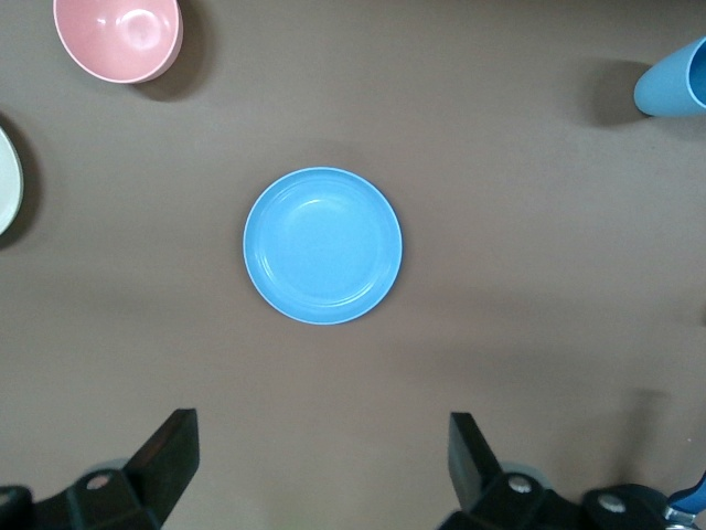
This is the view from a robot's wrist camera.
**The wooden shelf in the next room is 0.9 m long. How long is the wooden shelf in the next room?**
0.9 m

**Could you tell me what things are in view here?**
There is a blue plate, a pink bowl, a blue cup, part of a white dish, part of something with a blue handle, and two black gripper fingers.

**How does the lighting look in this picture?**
The lighting is fairly dim and soft, with shadows beside some of the objects.

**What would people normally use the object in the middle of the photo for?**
Serving or eating food

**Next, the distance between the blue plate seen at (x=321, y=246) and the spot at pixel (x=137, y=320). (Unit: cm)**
27.5 centimetres

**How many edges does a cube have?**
12 edges

